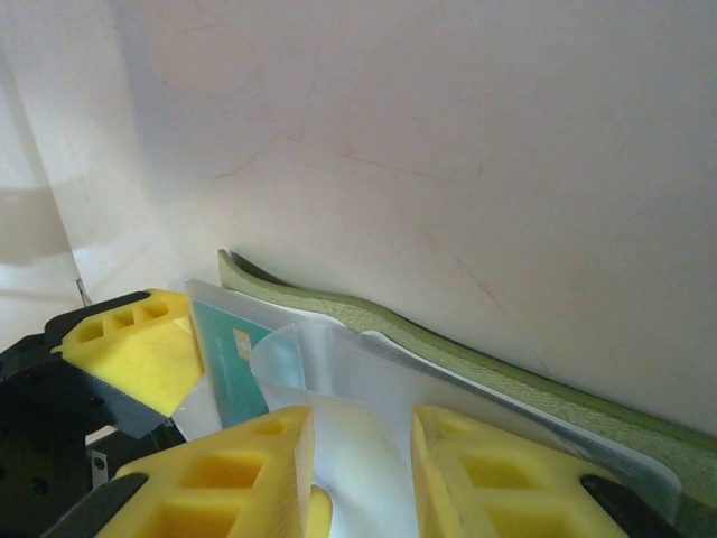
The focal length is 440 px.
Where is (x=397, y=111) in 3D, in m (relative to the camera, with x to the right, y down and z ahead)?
(0.008, -0.031, 0.086)

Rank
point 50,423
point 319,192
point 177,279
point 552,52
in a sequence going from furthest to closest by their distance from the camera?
point 177,279 > point 50,423 > point 319,192 > point 552,52

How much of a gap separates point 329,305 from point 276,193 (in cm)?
3.9

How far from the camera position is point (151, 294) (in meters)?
0.184

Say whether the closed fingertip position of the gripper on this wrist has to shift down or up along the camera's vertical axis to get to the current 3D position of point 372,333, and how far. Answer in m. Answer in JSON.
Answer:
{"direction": "up", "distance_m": 0.018}

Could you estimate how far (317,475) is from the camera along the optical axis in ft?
0.475

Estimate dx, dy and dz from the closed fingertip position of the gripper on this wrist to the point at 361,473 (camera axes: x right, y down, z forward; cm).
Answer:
(0.0, 2.7, 3.6)

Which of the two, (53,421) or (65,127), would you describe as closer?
(53,421)

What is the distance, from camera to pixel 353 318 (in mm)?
111

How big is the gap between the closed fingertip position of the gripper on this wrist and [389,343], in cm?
2.0

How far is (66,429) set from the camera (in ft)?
0.555

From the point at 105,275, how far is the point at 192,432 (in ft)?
0.588

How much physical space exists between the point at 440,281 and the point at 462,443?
3.2 centimetres

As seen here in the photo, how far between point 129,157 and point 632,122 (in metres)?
0.239

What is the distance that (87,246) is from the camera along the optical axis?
444mm

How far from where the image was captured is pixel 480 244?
81 mm

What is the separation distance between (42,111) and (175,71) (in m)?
0.339

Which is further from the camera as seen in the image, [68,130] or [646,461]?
[68,130]

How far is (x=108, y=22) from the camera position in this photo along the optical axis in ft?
0.637

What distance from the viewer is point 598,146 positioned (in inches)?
2.39

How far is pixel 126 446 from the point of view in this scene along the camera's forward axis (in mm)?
378

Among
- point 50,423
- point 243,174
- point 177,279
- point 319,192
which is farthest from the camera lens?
point 177,279

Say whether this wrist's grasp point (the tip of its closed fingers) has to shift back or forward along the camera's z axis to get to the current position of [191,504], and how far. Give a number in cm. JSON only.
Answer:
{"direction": "back", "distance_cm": 3.5}

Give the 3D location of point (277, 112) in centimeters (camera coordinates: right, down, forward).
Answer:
(-2.1, -4.2, 11.7)

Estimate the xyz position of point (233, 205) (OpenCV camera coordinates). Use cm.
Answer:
(-4.3, -2.2, 15.5)

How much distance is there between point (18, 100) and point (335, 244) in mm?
571

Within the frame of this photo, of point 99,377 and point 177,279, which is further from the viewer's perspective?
point 177,279
